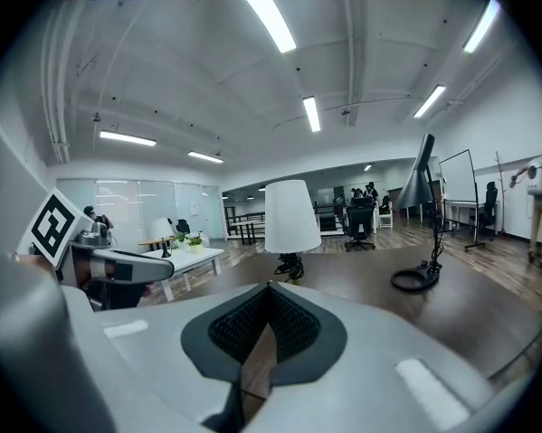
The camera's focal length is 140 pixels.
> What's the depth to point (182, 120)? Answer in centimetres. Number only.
250.1
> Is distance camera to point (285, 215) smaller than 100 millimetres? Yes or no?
no
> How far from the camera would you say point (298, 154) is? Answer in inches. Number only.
150.8
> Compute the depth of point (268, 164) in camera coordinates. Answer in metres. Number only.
4.277
